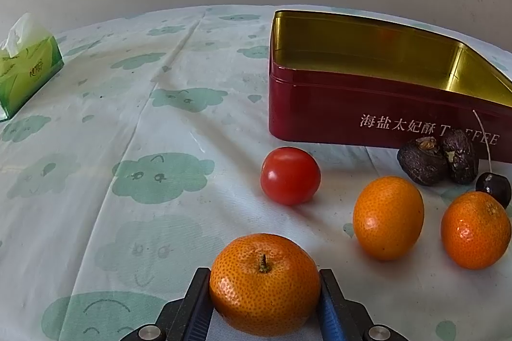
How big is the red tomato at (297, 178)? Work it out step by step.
Actual size ≈ 3.1 cm
Edge pixels: (261, 167), (319, 186)
Size in pixels = √((319 - 261)² + (186 - 167)²) = 61 px
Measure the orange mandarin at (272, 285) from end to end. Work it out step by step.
Actual size ≈ 4.0 cm
Edge pixels: (210, 277), (319, 292)
Size in pixels = √((319 - 210)² + (292 - 277)²) = 110 px
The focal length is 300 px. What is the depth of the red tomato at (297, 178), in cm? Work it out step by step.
Distance from the camera = focal length · actual size / size in pixels = 300 · 3.1 / 61 = 15.2 cm
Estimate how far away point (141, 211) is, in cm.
15.6
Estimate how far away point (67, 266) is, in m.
0.129
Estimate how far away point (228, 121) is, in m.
0.213
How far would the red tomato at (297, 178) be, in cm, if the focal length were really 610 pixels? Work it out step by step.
Distance from the camera = focal length · actual size / size in pixels = 610 · 3.1 / 61 = 31.0 cm
